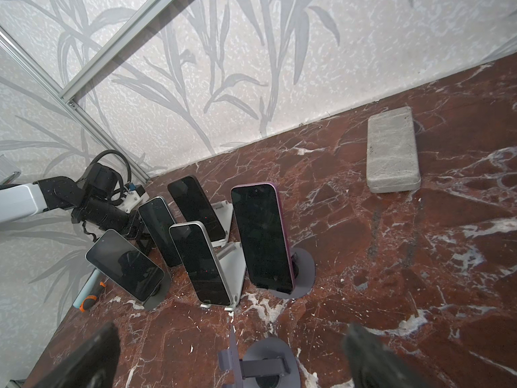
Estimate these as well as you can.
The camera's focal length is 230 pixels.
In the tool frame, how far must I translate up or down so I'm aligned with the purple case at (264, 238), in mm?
88 mm down.
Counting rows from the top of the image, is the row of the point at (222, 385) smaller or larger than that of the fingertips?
Larger.
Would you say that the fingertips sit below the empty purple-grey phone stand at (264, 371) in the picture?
No.
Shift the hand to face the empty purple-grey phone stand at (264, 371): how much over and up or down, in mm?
41 mm right, then 206 mm down.
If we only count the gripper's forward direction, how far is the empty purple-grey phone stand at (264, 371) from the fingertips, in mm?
100 mm.
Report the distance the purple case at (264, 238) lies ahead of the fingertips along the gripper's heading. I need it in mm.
193 mm.
